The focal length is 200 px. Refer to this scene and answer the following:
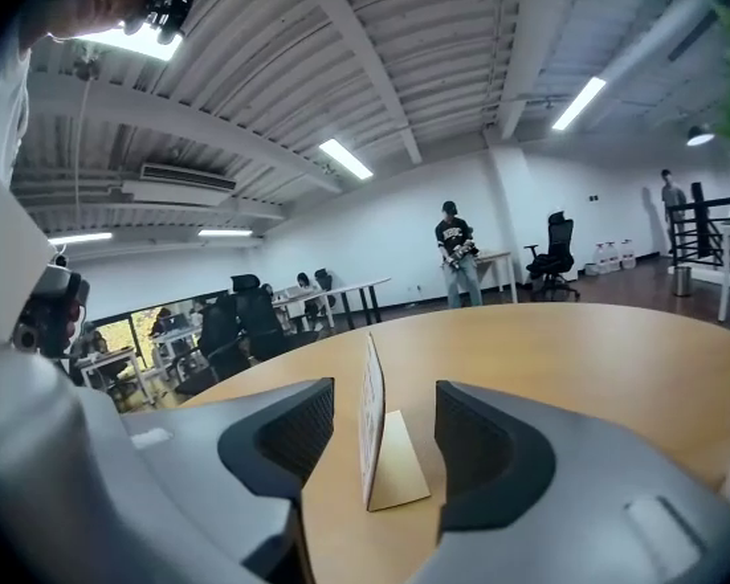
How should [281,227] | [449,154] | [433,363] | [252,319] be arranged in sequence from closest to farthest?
[433,363] → [252,319] → [449,154] → [281,227]

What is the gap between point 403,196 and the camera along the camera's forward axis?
141.11 inches

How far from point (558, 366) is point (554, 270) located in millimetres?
2909

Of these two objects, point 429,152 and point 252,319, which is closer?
point 252,319

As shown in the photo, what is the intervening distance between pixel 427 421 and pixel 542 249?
3.89 m

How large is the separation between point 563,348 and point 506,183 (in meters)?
3.72

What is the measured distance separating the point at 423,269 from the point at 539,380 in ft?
11.95

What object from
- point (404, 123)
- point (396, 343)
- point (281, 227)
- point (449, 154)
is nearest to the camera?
point (396, 343)

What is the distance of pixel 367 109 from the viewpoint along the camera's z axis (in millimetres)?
2091

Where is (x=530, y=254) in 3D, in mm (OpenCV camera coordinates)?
(2788, -620, 2711)

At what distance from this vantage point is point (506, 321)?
1.411ft

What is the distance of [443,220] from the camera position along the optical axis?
100.84 inches

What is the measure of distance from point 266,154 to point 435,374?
10.460 feet

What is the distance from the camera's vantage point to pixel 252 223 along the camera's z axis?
5.20 meters

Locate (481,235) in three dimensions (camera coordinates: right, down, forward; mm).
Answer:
(2084, -1027, 3167)

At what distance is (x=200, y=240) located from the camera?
397.1 cm

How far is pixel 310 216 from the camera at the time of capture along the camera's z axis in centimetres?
447.6

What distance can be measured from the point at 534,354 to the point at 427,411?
0.695ft

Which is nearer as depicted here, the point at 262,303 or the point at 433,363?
the point at 433,363

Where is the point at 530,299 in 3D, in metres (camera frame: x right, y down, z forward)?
(2.342, 0.130, 2.308)

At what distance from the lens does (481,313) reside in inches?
21.09

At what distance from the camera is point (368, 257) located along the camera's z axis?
4100mm
